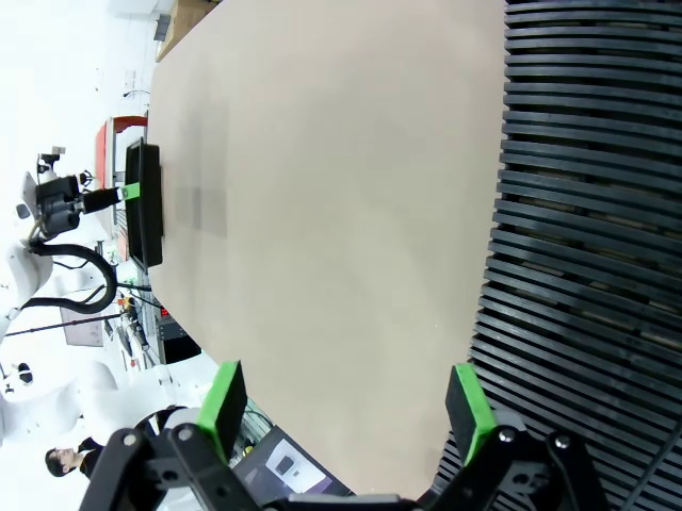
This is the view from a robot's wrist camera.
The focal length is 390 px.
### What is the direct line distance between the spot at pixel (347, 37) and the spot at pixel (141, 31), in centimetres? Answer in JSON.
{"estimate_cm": 354.7}

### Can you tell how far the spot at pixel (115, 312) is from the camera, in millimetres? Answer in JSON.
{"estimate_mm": 2254}

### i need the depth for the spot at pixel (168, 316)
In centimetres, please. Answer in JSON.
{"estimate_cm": 190.9}

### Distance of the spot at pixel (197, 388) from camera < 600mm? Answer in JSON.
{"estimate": false}

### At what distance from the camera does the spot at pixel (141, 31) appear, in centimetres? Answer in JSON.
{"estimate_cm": 265.8}

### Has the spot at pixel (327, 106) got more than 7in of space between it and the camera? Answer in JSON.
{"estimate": true}

